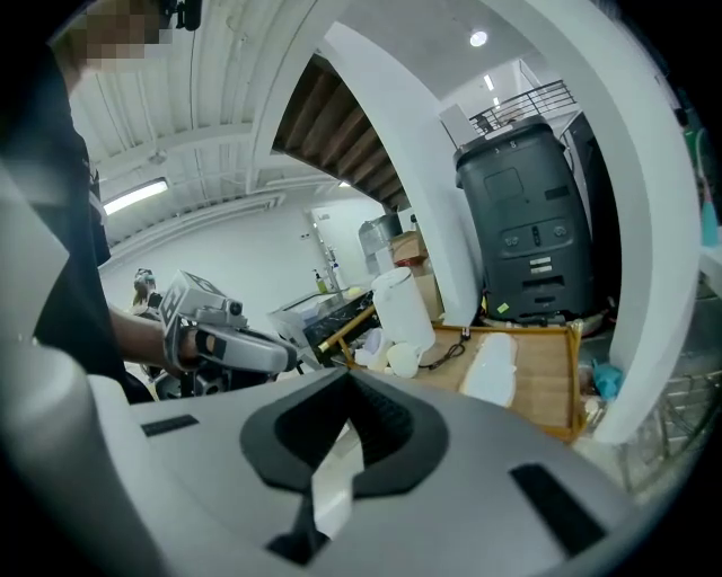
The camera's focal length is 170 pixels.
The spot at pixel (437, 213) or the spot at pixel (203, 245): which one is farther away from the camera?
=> The spot at pixel (203, 245)
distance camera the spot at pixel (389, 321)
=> Approximately 50.4 centimeters
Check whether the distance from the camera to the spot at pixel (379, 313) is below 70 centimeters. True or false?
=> True
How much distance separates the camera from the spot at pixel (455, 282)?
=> Approximately 80.6 centimeters
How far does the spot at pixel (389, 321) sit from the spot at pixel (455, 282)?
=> Approximately 53.1 centimeters
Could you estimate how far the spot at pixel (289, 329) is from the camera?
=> Approximately 76.2 centimeters
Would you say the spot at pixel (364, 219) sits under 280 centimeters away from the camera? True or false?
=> False
